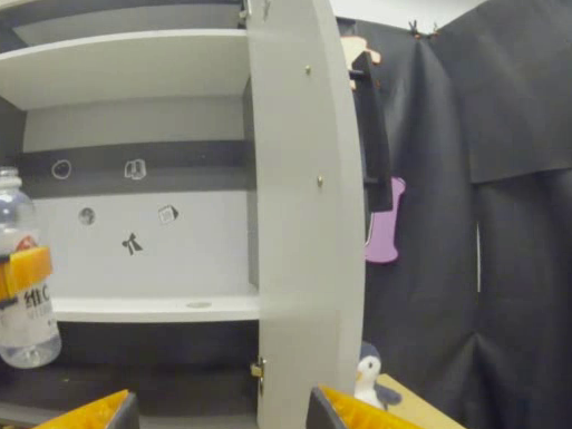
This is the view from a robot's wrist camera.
**Question:** Is the spot at (316,333) at a shallower depth than the spot at (216,157)?
**Answer:** Yes

**Question:** closer to camera: the spot at (473,231) or the spot at (192,60)?
**Answer:** The spot at (192,60)

**Question:** Estimate the distance between the camera and the spot at (263,406).
**Answer:** About 446 mm

**Question:** Let me know the depth of the spot at (300,224).
**Answer:** About 310 mm

**Question:** Let me check the distance from the spot at (263,406) to the spot at (473,231).
**Answer:** About 933 mm

**Question:** Find the distance between the spot at (158,147) and the camera.
**Answer:** About 673 mm

**Question:** How far is the spot at (300,224) located from the spot at (158,147)?
**Answer:** About 477 mm

